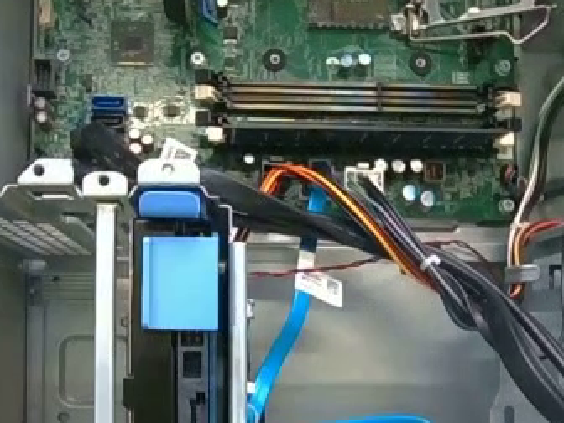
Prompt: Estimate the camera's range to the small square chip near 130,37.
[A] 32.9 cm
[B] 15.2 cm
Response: A

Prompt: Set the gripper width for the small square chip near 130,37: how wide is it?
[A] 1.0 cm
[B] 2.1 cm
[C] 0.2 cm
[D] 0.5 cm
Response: B

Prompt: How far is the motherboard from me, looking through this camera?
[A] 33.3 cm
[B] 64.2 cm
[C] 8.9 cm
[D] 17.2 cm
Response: A

